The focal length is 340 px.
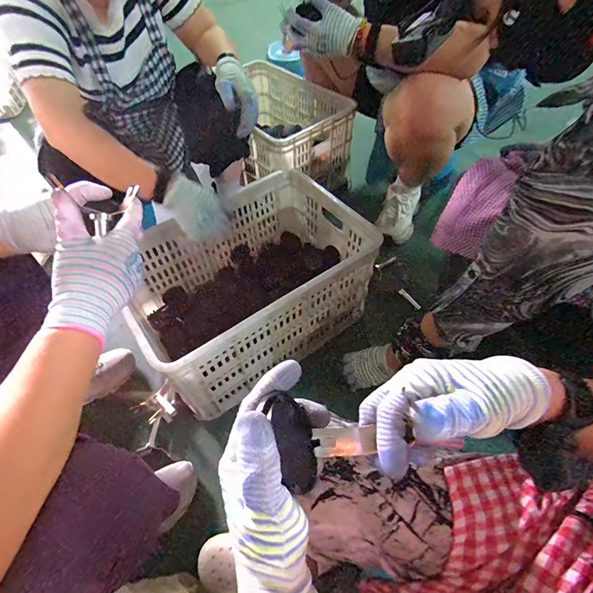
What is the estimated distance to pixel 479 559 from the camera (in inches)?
12.14

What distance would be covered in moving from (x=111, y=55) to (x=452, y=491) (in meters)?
0.994

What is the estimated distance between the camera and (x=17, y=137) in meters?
1.690

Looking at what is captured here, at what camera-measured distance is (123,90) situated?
2.608 ft

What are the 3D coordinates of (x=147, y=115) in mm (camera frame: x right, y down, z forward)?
(-374, -453, 854)

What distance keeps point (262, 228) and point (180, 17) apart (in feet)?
1.798

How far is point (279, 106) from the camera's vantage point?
1.457 m

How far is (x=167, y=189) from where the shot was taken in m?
0.651

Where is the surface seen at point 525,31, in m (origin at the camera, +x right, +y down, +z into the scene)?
(0.250, -0.290, 0.372)

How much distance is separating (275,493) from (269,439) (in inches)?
1.17

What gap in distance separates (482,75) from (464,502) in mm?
1023

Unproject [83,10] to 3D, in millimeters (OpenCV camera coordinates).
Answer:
(-432, -579, 690)

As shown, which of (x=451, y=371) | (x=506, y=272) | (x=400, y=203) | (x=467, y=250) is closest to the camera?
(x=451, y=371)

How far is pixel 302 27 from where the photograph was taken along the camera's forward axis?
74.4 cm

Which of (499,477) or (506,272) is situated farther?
(506,272)

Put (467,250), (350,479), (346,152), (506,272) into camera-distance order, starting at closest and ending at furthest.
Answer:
(350,479), (506,272), (467,250), (346,152)

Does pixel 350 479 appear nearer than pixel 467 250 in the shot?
Yes

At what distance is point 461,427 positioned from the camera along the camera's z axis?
0.211 m

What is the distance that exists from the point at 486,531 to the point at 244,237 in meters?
0.822

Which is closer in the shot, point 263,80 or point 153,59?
point 153,59

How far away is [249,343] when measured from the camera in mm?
694

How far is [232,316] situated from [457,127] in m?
0.807

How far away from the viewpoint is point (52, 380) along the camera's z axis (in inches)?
12.83
